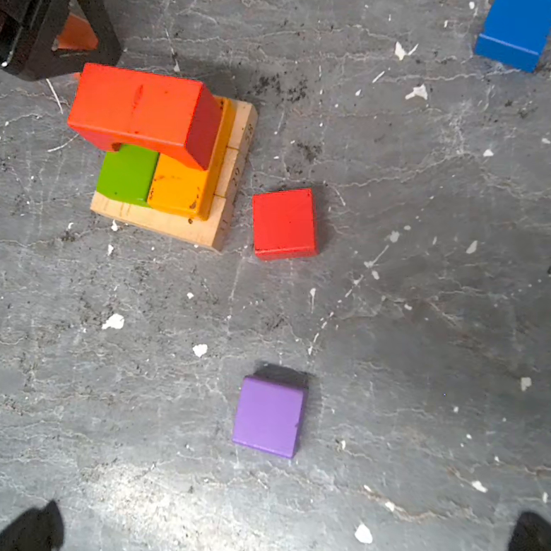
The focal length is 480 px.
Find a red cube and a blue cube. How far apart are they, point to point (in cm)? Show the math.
Red cube: pixel (285, 217), depth ≈ 23.4 cm
Blue cube: pixel (525, 11), depth ≈ 22.7 cm
Gap across the image ≈ 14.7 cm
Depth gap = 23.4 - 22.7 = 0.7 cm
Total distance = √(gap across the image² + depth gap²) = √(14.7² + 0.7²) = 14.7 cm
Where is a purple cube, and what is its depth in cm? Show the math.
Pixel: (271, 403)
Opposite edges: (237, 409), (298, 424)
Apparent span = √((298 - 237)² + (424 - 409)²) = 63 px
Actual span ≈ 2.9 cm
Distance = focal length × actual span / apparent span = 480 × 2.9 / 63 = 22.1 cm
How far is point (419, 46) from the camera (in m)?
0.25
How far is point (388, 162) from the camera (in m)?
0.24
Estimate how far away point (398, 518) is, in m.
0.21
